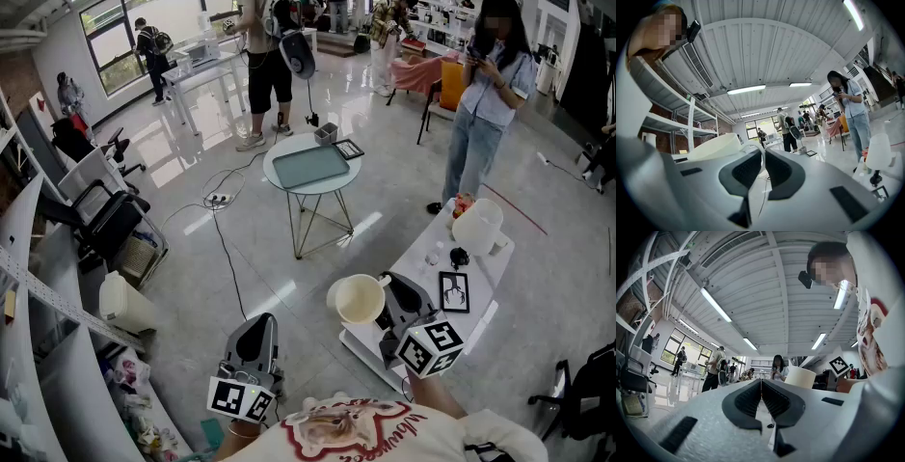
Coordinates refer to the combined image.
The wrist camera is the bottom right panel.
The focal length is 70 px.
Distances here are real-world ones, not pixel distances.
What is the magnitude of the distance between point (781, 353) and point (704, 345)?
6.38 meters

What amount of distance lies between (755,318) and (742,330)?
0.99 m

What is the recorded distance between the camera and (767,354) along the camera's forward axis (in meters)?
5.15

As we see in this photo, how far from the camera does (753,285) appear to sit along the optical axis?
1.34 metres

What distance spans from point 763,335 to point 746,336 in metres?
0.89

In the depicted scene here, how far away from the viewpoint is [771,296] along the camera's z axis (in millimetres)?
1564

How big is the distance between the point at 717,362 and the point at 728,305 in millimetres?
1831

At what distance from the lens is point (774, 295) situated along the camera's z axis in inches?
60.50

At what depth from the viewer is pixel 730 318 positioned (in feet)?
6.29

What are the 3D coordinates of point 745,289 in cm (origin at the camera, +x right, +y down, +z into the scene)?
(-39.3, -147.5, 144.5)

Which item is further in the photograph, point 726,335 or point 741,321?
point 726,335

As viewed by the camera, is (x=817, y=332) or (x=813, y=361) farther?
(x=813, y=361)

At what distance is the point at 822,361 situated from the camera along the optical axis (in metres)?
4.51

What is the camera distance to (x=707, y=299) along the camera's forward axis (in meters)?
1.27

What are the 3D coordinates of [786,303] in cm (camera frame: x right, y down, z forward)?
(64.7, -110.3, 150.8)

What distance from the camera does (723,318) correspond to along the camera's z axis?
244.2 cm

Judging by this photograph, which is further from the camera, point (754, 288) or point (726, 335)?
point (726, 335)
